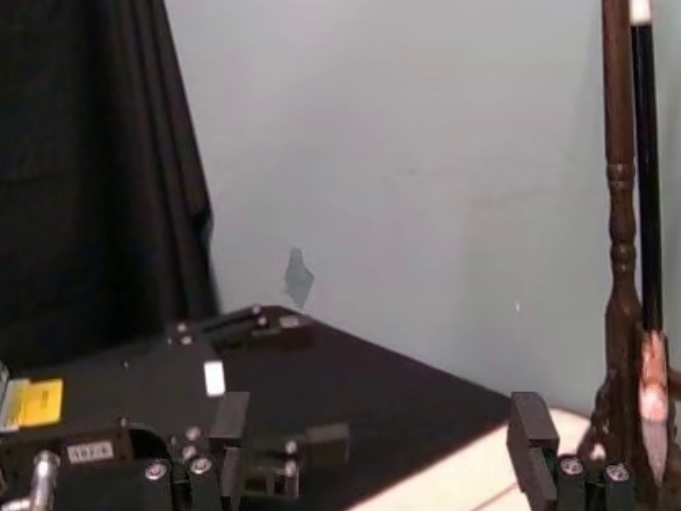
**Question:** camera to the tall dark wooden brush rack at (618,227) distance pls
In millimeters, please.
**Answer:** 309 mm

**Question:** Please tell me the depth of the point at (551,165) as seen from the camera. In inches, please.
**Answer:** 18.0 in

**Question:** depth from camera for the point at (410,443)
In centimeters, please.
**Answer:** 47.2 cm

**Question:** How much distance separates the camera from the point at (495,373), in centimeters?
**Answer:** 55.0 cm

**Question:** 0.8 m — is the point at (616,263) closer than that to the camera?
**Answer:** yep

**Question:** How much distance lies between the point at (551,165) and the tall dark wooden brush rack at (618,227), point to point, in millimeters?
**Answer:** 156 mm

